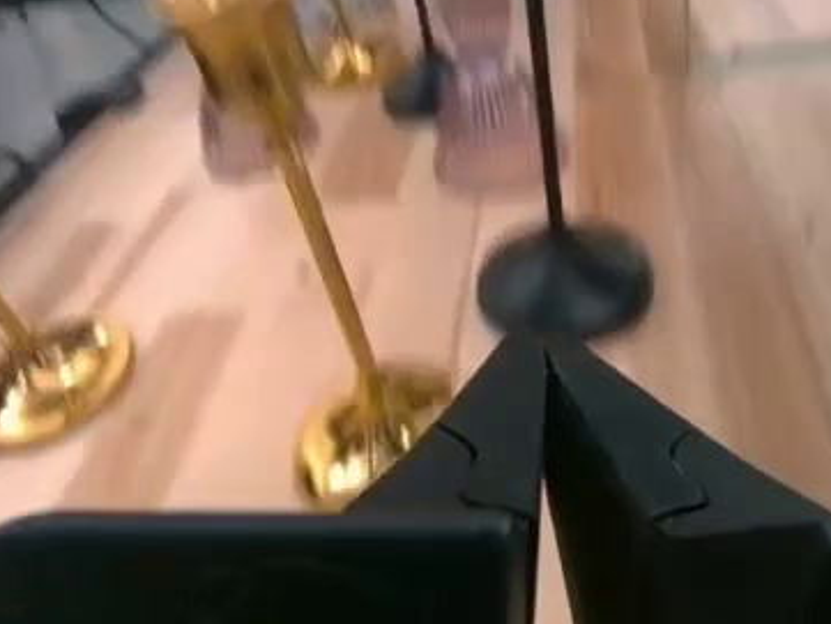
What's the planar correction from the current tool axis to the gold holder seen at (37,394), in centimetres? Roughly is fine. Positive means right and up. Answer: -18, -11
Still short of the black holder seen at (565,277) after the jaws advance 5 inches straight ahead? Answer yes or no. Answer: yes
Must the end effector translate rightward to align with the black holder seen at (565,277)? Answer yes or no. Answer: yes
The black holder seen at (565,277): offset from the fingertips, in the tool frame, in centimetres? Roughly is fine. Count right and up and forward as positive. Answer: 3, -6, 16
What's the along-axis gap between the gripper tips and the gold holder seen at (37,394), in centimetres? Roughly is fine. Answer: 15
